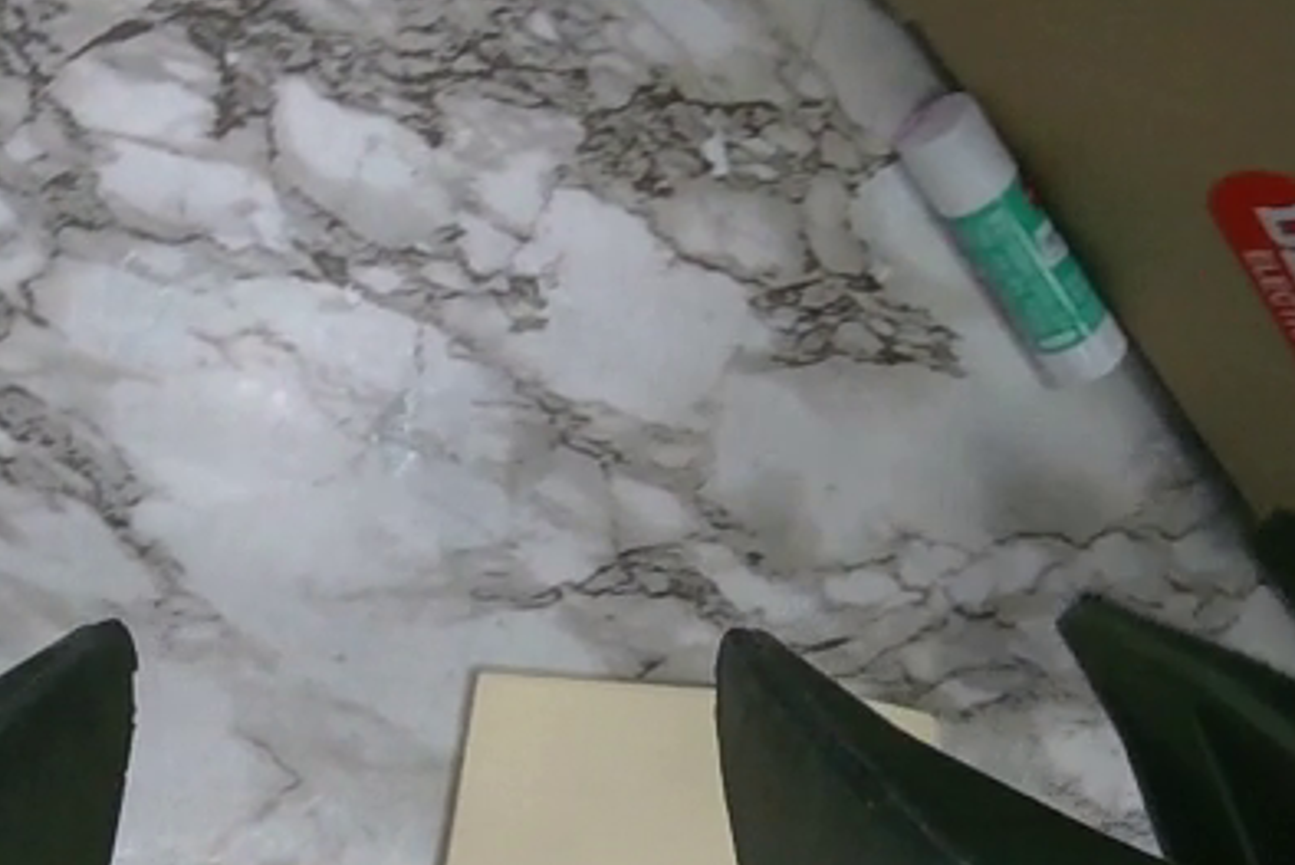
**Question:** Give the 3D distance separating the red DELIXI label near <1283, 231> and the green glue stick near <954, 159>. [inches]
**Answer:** approximately 2.7 inches

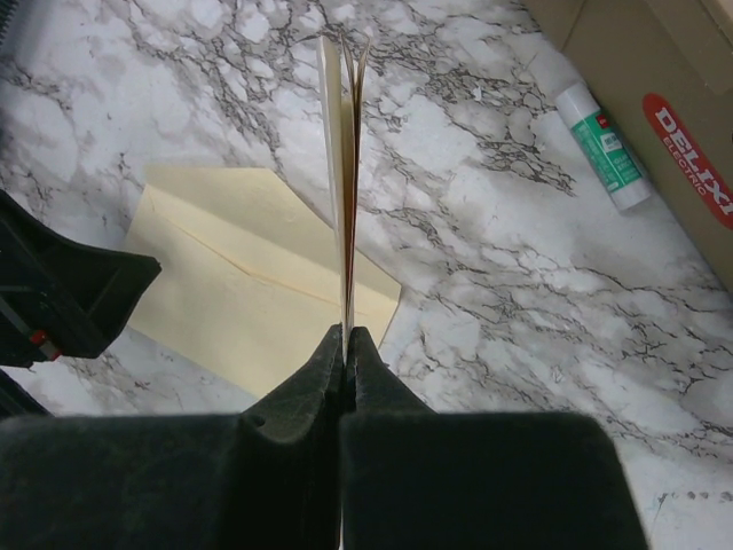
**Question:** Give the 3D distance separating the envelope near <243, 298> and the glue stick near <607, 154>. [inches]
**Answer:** approximately 10.4 inches

